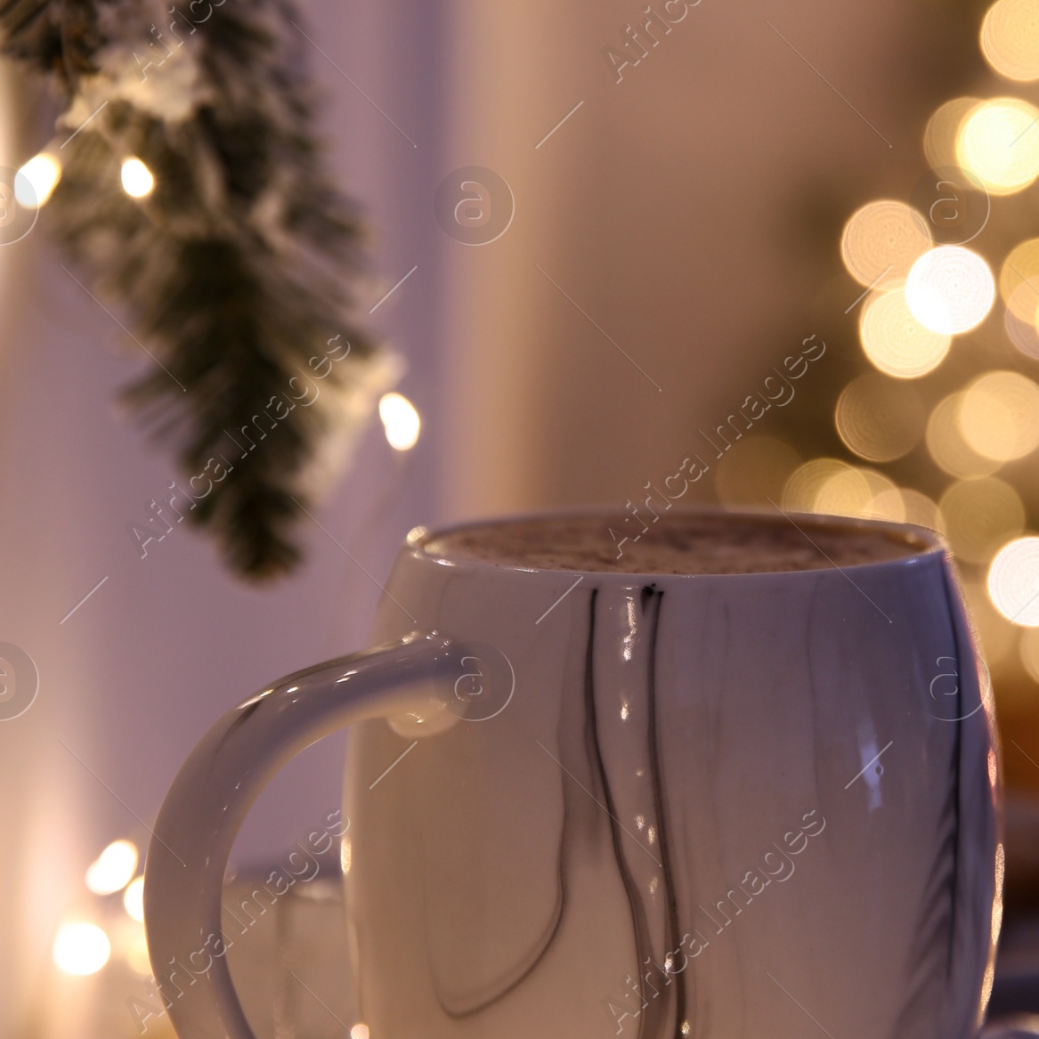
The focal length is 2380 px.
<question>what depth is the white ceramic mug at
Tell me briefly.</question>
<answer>That's 333 mm.</answer>
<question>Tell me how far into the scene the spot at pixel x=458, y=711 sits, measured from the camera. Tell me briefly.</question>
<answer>That's 343 mm.</answer>
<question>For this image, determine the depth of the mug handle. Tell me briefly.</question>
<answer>Somewhere near 332 mm.</answer>
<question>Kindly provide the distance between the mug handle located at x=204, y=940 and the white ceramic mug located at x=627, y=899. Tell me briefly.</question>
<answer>About 59 mm, straight-line.</answer>
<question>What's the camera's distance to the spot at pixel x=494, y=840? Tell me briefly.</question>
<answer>That's 339 mm.</answer>
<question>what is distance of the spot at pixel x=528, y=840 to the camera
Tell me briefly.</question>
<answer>337 mm.</answer>
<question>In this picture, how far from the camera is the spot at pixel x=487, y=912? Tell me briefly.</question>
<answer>That's 338 mm.</answer>
